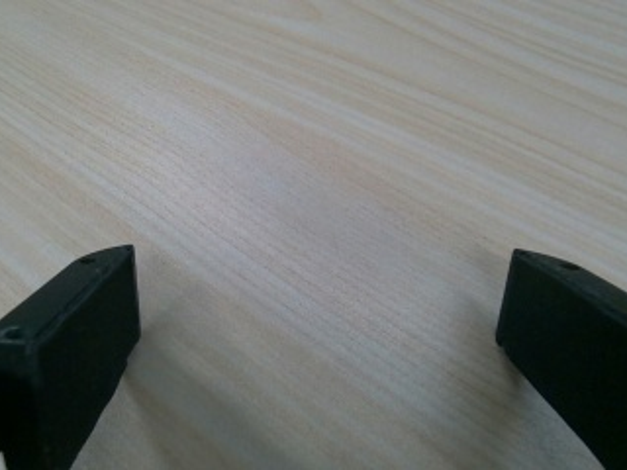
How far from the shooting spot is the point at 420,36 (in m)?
0.157

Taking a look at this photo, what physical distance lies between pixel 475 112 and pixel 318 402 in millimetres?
102

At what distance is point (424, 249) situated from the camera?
11.6 centimetres

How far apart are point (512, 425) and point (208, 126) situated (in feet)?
0.370

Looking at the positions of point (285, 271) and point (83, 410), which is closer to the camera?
point (83, 410)

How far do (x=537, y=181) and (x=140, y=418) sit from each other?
0.407ft

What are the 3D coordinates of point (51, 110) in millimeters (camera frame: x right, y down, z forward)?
(-84, -40, 129)

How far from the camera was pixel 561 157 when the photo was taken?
0.441ft

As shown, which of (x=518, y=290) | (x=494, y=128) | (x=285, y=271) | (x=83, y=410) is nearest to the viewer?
(x=83, y=410)

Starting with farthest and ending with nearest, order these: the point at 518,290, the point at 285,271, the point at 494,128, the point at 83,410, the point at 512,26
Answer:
the point at 512,26
the point at 494,128
the point at 285,271
the point at 518,290
the point at 83,410

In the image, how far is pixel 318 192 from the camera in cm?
12.2

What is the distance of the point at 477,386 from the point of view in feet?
0.332

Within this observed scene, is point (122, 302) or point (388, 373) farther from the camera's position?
point (388, 373)

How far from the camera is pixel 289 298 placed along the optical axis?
0.352ft

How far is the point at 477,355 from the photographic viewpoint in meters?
0.105

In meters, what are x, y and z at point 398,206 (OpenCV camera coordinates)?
(0.023, -0.008, 0.122)

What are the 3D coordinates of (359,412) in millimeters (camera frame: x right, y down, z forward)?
(10, 40, 96)

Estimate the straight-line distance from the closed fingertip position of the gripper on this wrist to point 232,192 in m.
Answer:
0.030

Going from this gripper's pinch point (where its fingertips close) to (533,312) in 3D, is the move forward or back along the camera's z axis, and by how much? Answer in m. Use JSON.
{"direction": "back", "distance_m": 0.031}

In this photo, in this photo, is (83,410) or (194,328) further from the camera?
(194,328)

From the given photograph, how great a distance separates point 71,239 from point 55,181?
21 mm

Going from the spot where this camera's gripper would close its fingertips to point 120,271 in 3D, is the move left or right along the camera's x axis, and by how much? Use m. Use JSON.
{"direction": "left", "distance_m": 0.033}

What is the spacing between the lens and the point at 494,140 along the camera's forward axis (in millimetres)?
136

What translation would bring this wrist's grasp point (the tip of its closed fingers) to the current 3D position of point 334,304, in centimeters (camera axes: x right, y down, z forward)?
(0.6, 1.1, -0.5)

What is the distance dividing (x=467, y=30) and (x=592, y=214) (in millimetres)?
80

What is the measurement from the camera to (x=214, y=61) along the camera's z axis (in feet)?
0.473

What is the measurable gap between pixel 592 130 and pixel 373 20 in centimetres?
8.2
